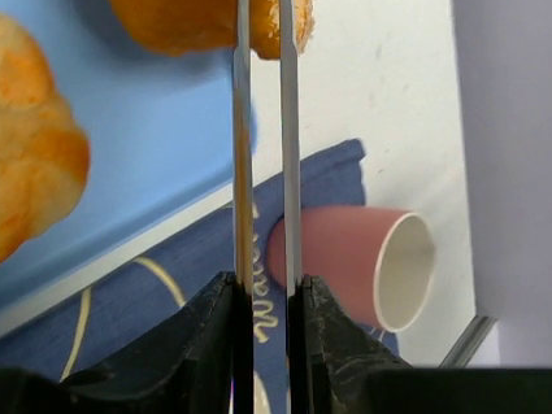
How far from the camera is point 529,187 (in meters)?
0.653

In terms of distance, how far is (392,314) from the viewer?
0.347 m

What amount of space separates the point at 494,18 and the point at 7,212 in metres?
0.570

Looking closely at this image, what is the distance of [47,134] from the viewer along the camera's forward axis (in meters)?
0.202

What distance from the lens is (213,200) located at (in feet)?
1.106

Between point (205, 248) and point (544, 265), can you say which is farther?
point (544, 265)

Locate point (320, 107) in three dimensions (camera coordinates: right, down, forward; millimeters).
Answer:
(36, -80, 413)

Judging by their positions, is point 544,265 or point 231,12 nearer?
point 231,12

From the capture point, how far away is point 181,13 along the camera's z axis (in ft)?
0.717

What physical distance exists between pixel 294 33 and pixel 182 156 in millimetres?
170

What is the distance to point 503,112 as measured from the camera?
0.627 m

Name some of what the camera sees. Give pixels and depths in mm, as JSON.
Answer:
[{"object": "pink cup", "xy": [364, 269], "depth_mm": 314}]

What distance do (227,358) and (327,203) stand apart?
0.299m

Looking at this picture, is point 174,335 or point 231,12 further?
point 231,12

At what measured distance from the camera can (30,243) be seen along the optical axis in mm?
251

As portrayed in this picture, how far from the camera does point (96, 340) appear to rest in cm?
28.0

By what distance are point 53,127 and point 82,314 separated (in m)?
0.112

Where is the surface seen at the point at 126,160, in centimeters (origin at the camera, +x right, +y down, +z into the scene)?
(-8.3, -2.6, 28.7)
